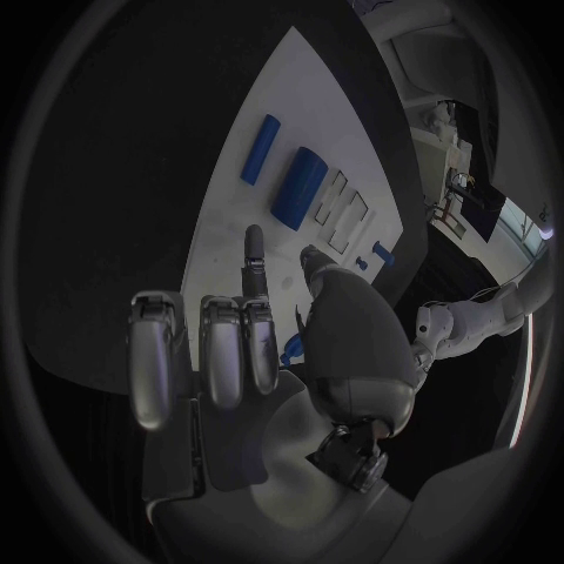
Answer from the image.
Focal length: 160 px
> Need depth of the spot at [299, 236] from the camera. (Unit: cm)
19.1
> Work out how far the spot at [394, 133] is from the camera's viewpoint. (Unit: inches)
6.4
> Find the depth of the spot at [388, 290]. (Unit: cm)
45.4
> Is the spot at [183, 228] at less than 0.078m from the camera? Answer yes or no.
No.
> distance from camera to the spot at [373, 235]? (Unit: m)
0.253
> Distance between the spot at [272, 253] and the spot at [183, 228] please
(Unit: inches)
3.8
